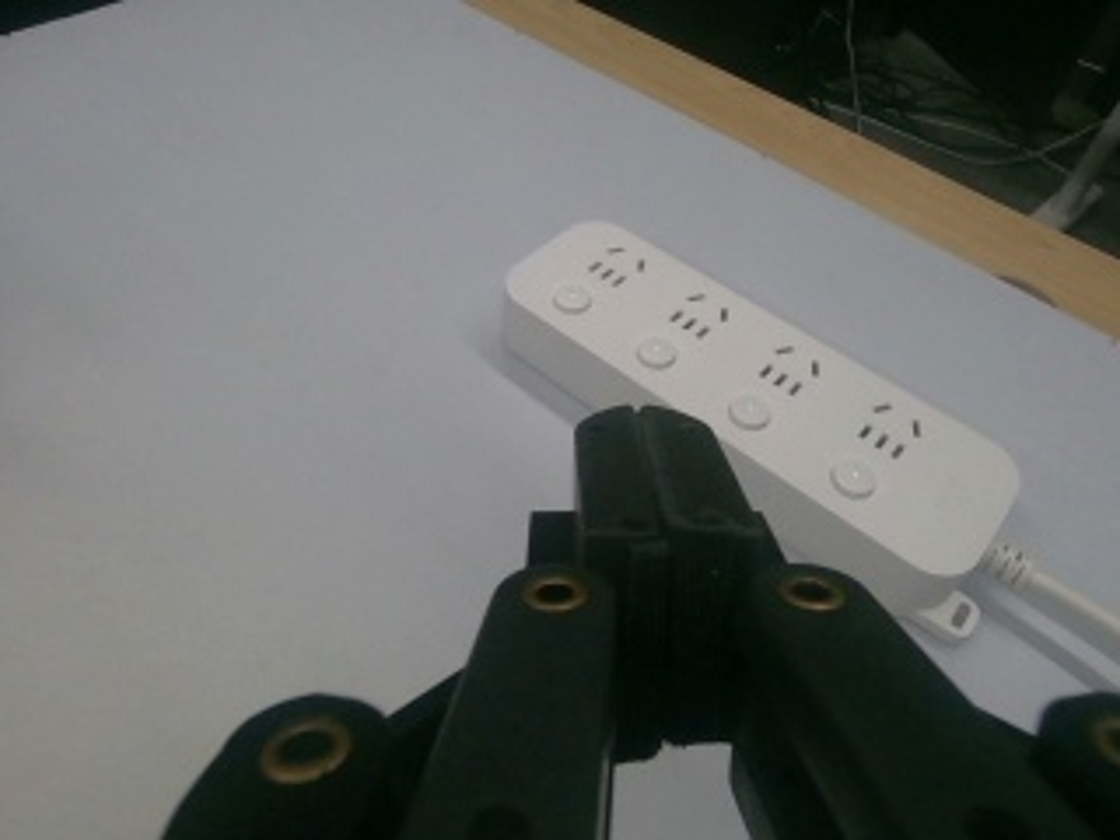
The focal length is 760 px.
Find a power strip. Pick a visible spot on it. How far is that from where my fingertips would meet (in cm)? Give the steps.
Where the fingertips would meet: at (615, 463), depth ≈ 11.2 cm
Power strip: at (883, 488), depth ≈ 25.4 cm
Ahead = object depth − fingertip depth = 25.4 − 11.2 = 14.2 cm
Right of the fingertips ≈ 10.1 cm
Down from the fingertips ≈ 1.7 cm
Distance = √(ahead² + right² + down²) = √(14.2² + 10.1² + 1.7²) = 17.5 cm
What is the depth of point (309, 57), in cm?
47.4
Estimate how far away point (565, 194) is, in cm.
39.8
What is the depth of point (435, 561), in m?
0.26
